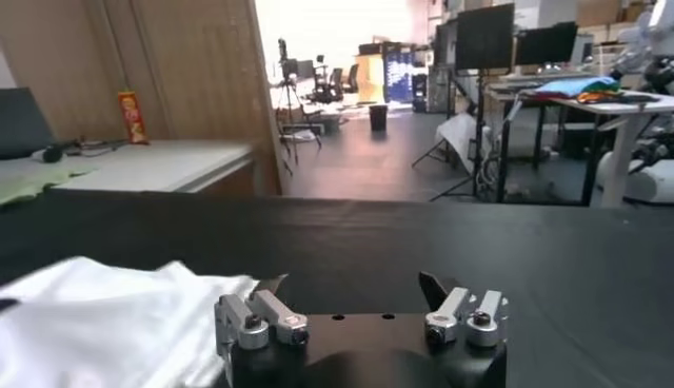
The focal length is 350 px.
Q: Depth of the shirt seen at (100,315) from the viewer in inches?
A: 14.5 inches.
Q: I want to know how far the spot at (95,45) is from the camera. Measure in inches.
A: 60.5 inches.
Q: Quick one: depth of the spot at (139,346) in inches?
A: 13.0 inches.
